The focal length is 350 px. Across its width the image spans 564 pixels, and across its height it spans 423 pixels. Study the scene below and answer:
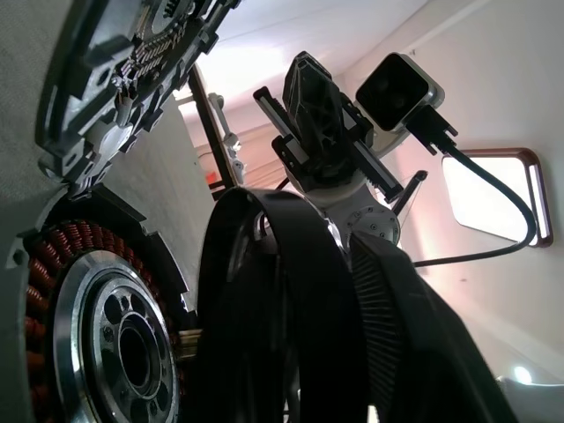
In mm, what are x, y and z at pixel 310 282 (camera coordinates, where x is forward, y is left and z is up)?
(68, -6, -14)

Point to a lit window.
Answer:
[494,198]

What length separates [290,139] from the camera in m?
0.22

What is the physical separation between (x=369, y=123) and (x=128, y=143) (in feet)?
0.46

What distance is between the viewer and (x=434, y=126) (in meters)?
0.24

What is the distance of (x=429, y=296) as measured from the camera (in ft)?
0.21

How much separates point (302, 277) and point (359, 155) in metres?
0.16

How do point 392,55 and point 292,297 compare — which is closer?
point 292,297

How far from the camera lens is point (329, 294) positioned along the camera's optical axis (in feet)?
0.22

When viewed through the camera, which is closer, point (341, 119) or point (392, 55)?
point (341, 119)

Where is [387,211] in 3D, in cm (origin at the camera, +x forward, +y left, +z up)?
(29.0, -9.1, 0.1)

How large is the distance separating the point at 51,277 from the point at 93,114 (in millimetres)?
54

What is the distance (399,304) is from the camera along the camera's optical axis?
0.06m

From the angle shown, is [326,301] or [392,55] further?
[392,55]

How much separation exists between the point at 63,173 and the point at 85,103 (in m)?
0.03

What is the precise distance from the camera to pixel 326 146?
20.8 cm

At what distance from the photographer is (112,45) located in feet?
0.24

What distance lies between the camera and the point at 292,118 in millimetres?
197
